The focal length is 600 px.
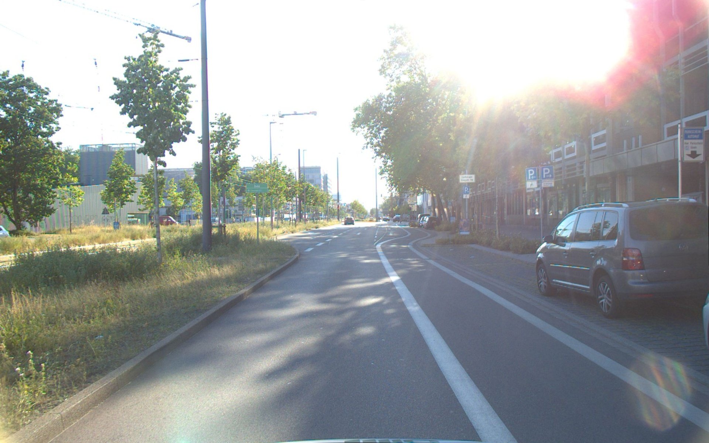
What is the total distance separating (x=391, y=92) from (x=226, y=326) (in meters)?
46.5

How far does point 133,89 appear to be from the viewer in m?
14.9

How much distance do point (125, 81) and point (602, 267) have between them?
39.4 feet

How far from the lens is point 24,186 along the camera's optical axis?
61344 mm

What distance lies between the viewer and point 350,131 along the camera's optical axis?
5275cm

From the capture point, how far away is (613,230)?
360 inches

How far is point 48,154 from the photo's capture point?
60443 mm

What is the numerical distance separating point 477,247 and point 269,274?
49.4ft

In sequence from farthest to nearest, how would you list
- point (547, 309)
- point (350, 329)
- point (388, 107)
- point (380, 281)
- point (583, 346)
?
point (388, 107), point (380, 281), point (547, 309), point (350, 329), point (583, 346)

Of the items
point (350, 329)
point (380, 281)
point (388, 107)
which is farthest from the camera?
point (388, 107)

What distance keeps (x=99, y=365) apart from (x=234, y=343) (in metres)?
1.77

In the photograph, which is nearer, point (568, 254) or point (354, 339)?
point (354, 339)

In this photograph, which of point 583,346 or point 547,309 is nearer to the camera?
point 583,346

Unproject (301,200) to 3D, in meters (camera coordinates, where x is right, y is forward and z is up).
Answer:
(-7.25, 73.00, 2.07)

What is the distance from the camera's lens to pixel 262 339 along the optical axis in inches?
298

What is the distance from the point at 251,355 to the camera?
6.69m

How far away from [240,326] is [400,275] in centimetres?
828

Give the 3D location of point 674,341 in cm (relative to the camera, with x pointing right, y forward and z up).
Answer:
(391, 741, -147)

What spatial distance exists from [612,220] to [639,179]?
23.8 m

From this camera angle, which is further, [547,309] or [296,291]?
[296,291]

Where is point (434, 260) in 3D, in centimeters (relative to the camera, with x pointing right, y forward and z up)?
(279, 2242, -152)

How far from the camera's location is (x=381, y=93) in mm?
48926

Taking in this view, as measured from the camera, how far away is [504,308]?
10.4 metres
